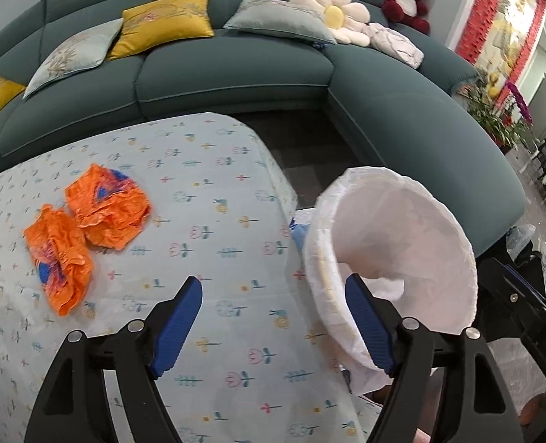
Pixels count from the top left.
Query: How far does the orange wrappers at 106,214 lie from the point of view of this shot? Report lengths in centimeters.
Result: 20.7
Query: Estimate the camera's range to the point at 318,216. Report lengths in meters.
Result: 0.224
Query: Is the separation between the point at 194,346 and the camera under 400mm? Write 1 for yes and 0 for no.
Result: 1
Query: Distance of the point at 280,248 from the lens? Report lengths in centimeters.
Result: 24.2
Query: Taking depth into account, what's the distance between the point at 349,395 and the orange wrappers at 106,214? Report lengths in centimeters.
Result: 30.6
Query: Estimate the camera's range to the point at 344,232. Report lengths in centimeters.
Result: 37.0
